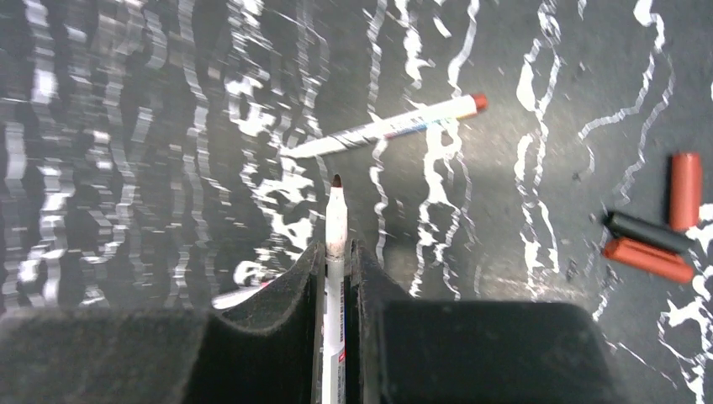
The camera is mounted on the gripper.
* **the spot at (648, 307)/the spot at (63, 45) farther from lens:** The spot at (63, 45)
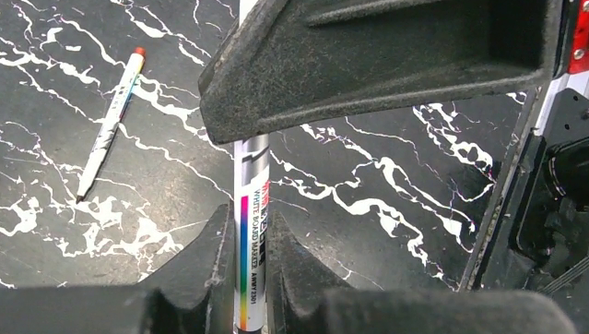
* **the spot at (388, 164)/the spot at (259, 23) farther from lens:** The spot at (388, 164)
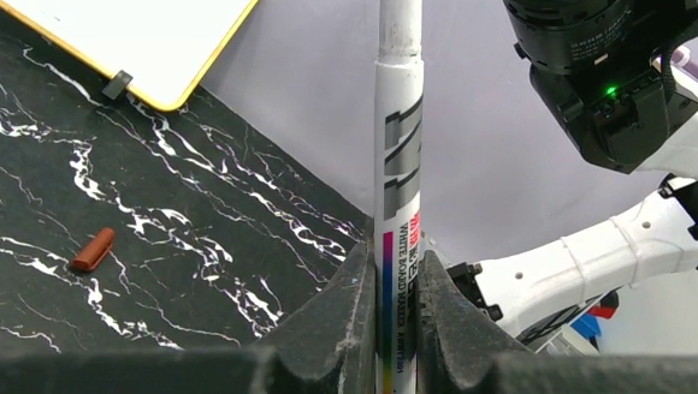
* **the spot at (1, 232)/the spot at (473, 344) farther from lens:** The spot at (1, 232)
